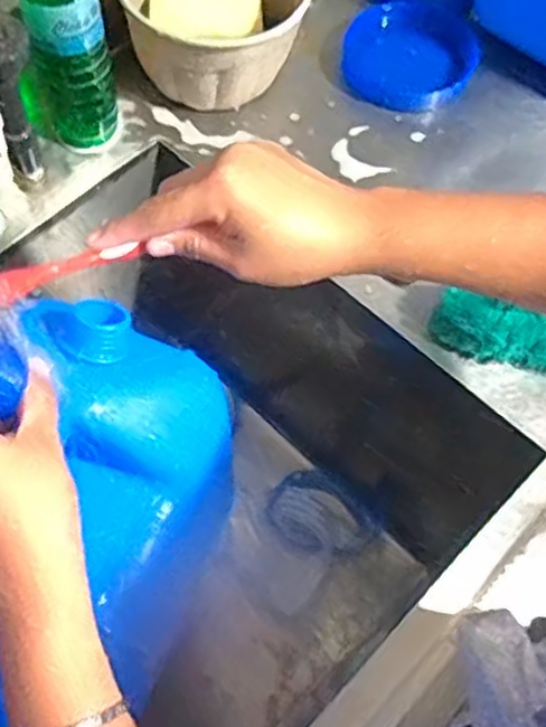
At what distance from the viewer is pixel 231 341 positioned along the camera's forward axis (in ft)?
2.830

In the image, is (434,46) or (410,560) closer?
(434,46)

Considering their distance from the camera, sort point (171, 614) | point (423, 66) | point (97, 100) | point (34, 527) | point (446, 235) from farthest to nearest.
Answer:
point (171, 614)
point (423, 66)
point (97, 100)
point (446, 235)
point (34, 527)

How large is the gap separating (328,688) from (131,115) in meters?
0.615

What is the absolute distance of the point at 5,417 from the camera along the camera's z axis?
1.179 ft

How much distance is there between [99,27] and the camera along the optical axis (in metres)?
0.587

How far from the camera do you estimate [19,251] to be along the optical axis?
2.143ft

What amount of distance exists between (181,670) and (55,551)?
0.550 metres

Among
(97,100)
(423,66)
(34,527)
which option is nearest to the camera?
(34,527)

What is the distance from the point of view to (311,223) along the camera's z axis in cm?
39.5

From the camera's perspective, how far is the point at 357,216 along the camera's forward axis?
1.318ft

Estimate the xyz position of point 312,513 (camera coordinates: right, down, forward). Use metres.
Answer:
(0.043, 0.170, 0.868)

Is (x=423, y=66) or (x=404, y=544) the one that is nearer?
(x=423, y=66)

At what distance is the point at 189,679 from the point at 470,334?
0.487 meters

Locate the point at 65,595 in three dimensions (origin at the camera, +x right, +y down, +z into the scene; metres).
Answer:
(-0.090, 0.100, 0.322)

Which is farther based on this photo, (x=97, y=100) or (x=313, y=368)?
(x=313, y=368)

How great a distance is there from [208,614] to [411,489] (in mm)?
260

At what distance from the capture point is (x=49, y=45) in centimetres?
58.8

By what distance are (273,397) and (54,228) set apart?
1.089 ft

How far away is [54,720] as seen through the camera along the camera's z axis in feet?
0.988

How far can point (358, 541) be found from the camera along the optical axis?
87.8cm

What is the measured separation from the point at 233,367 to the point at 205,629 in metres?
0.292

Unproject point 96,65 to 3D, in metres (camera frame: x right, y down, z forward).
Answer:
(-0.146, -0.246, 0.619)
